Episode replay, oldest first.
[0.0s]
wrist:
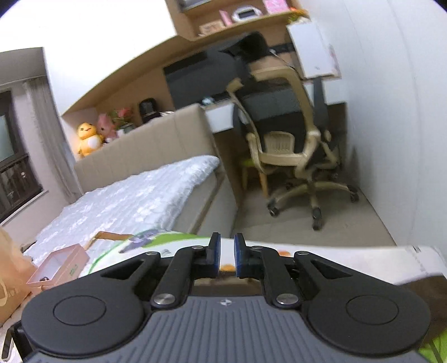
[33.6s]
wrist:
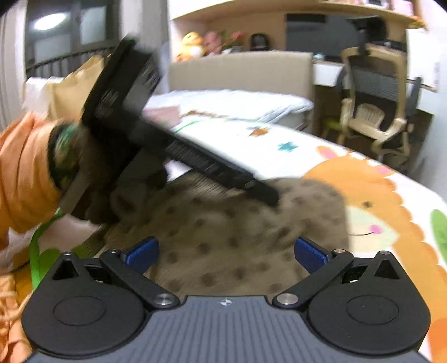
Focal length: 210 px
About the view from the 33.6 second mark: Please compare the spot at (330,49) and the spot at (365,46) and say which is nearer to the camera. The spot at (365,46).
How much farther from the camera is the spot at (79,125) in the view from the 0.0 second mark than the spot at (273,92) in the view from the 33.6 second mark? 1.3 ft.
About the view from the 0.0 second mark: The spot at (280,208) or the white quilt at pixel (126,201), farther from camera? The spot at (280,208).
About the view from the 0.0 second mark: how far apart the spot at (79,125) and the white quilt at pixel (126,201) 5.1 ft.
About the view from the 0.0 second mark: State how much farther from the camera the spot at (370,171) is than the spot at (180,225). 0.6 ft.
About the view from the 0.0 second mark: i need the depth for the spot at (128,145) 4.8 ft.
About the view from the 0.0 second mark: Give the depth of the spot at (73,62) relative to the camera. 4.3 ft.
